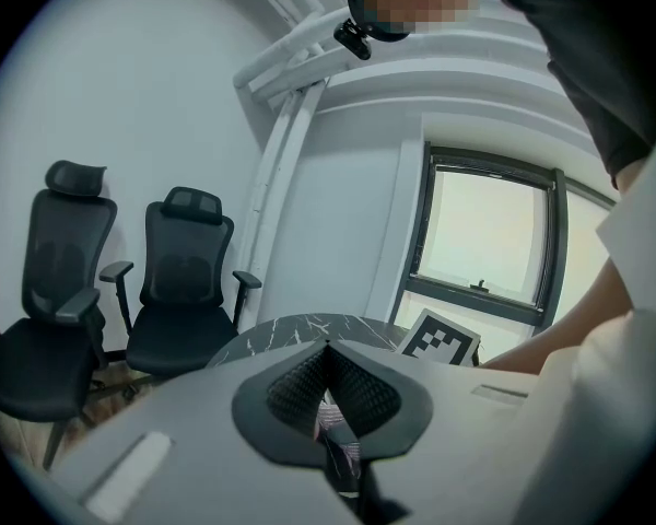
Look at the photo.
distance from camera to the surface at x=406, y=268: 35.5 inches
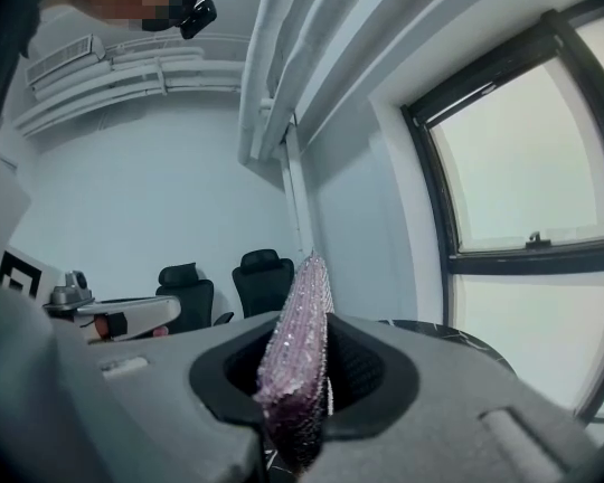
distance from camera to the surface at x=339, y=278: 48.7 inches
